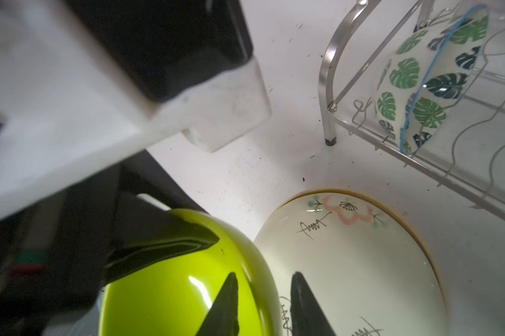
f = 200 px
Question: Tell me the sideways distance I'd have to cover to line up with the dish rack @ (496, 168).
Answer: 27.2cm to the right

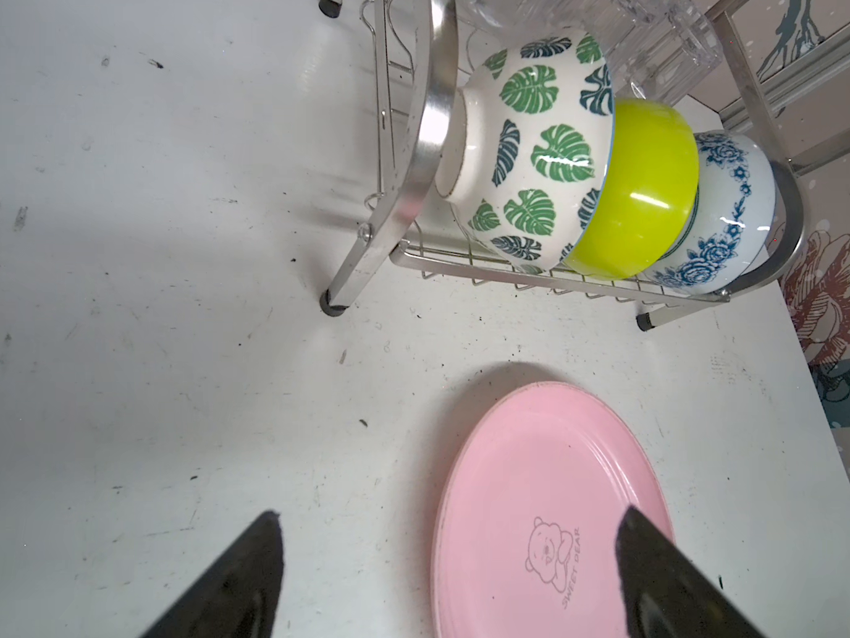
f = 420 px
Question: Tell me the sideways distance I'd have to cover to line up with the blue-patterned bowl @ (724, 237).
Answer: 18.7cm to the right

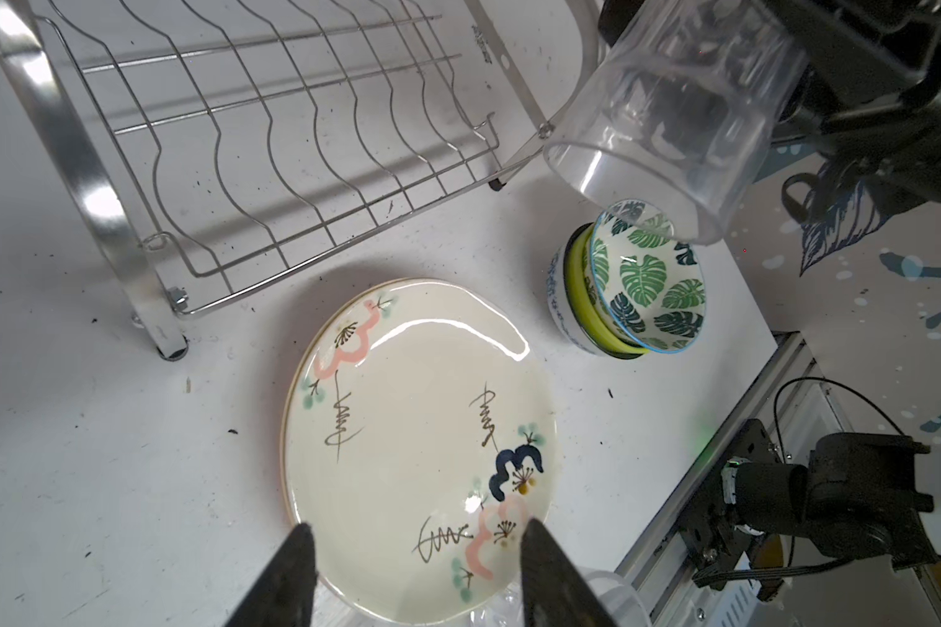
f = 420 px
Question: Tell me the sideways distance I'd have to cover to line up with the cream floral plate @ (420, 444).
Answer: 0.6cm to the right

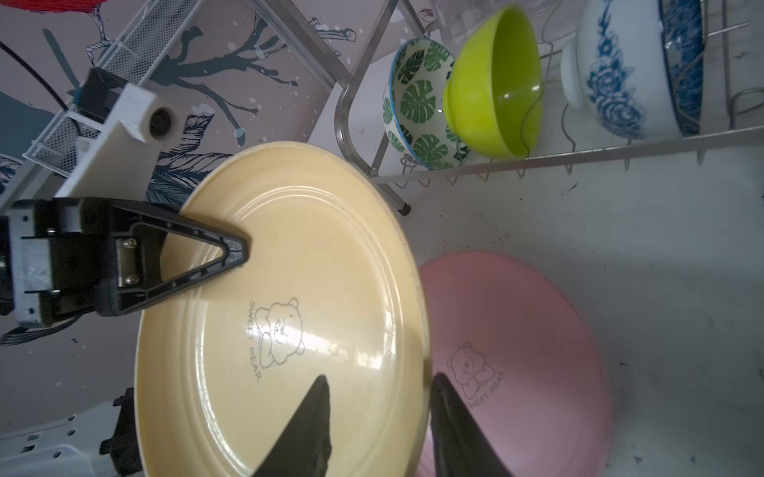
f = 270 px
Question: Tell me the sideways distance I'd have to cover to line up with the blue-patterned bowl @ (680, 42).
Answer: 14.2cm to the right

